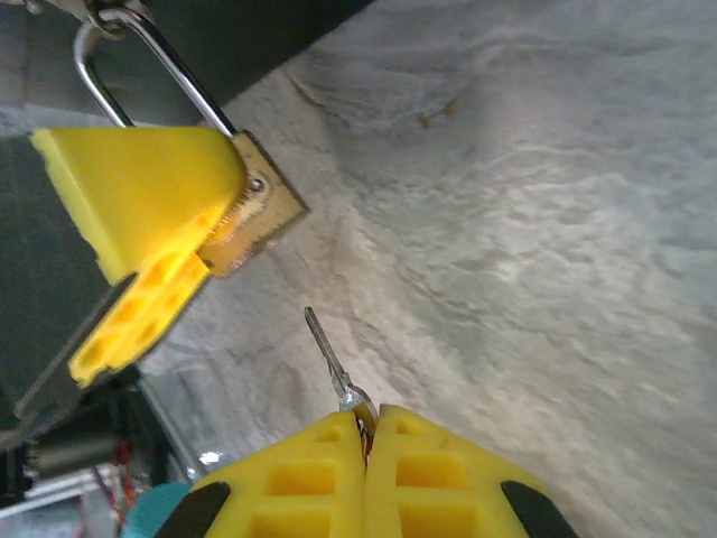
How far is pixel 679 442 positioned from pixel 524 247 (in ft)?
0.129

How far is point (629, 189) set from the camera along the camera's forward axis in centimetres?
6.9

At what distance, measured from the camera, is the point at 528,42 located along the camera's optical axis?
0.082 m

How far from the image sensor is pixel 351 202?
126 millimetres

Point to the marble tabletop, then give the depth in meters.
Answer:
(537, 224), 0.082 meters

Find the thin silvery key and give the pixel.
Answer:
(328,353)

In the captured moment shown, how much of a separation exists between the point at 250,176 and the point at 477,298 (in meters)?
0.061

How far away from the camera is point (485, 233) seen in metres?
0.091

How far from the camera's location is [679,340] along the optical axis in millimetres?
65

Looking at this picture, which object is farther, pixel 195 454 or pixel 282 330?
pixel 195 454

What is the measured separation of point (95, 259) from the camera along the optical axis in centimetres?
8.7

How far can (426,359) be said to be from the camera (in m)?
0.105

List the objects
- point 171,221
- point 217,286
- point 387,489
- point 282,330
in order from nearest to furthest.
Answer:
point 387,489 → point 171,221 → point 282,330 → point 217,286

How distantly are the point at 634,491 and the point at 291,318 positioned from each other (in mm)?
110

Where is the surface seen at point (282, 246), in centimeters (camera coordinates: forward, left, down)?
(15.8, 2.8, -0.8)

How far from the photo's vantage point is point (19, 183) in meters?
0.087

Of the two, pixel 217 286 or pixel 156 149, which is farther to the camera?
pixel 217 286

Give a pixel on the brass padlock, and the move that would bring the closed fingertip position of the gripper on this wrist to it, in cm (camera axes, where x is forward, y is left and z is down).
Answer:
(262, 219), offset (1.4, 2.5, -4.8)

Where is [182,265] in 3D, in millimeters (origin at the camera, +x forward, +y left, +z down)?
(108, 44, -1)

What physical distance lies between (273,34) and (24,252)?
3.81 inches
